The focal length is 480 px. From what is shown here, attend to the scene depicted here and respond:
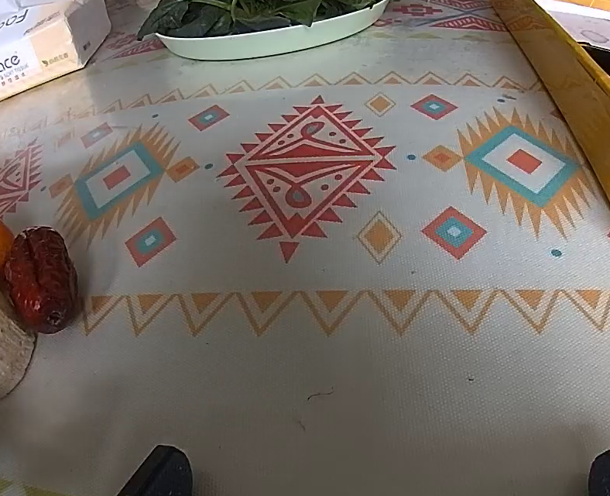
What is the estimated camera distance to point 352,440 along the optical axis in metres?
0.112

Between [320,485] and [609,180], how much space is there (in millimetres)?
151

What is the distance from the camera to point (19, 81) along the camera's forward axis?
32.5cm

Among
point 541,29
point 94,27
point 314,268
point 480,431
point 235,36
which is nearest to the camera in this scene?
point 480,431

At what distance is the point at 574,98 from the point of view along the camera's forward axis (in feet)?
0.593

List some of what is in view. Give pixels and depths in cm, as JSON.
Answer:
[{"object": "tissue box", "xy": [26, 42], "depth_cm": 30.4}]

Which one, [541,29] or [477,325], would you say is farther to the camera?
[541,29]

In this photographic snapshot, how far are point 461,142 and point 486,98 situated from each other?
0.047 meters

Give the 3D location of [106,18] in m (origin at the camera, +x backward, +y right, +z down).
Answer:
(-0.375, -0.188, -0.212)

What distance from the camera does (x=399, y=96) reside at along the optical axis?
8.95 inches

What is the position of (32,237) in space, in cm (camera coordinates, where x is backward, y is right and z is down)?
(-15.2, -9.9, -0.7)

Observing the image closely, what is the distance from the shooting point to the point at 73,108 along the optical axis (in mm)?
284

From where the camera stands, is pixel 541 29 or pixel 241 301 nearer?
pixel 241 301

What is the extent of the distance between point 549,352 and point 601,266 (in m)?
0.043

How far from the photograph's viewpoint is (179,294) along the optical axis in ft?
0.508

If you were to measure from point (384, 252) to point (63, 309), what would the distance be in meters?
0.108

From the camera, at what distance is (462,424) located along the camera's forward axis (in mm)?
110

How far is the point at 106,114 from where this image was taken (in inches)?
10.41
